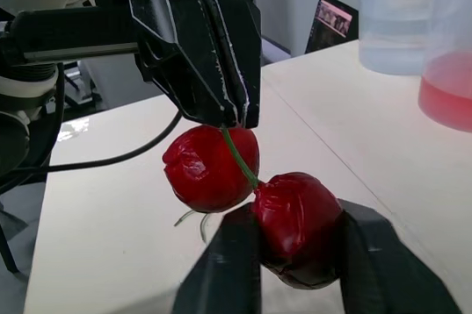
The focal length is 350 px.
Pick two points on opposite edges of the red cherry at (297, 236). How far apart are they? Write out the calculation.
True size: about 2.9 cm
Endpoints: (297, 173), (297, 287)
Apparent size = 287 - 173 = 114 px
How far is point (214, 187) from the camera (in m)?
0.096
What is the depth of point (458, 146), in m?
0.457
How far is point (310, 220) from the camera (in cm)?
8.0
